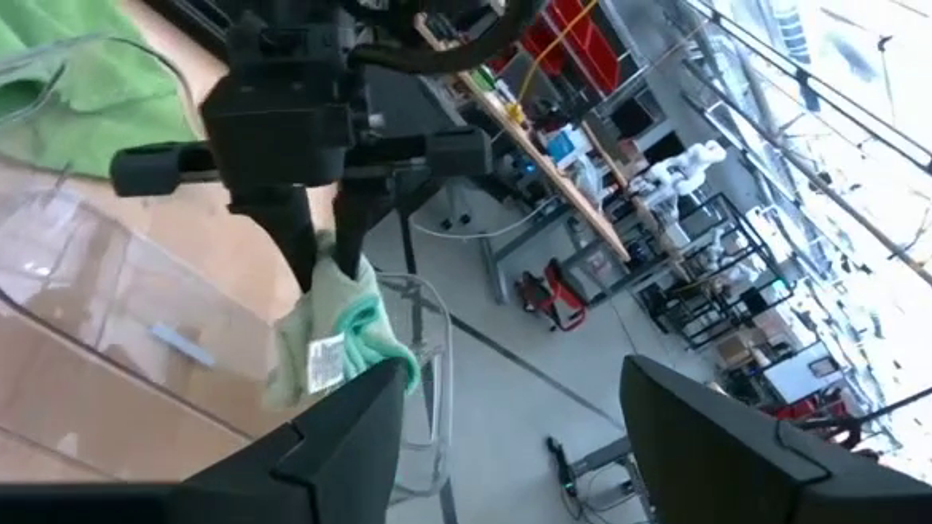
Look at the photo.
Query: Suppose two grippers wait at opposite side edges of the image. Which one, left or right, has the longer reach to the small white tag located at column 325, row 349?
Result: right
Query: Suppose you trimmed away the right half of the picture. Would most of the towel located at column 113, row 110 remain?
Result: yes
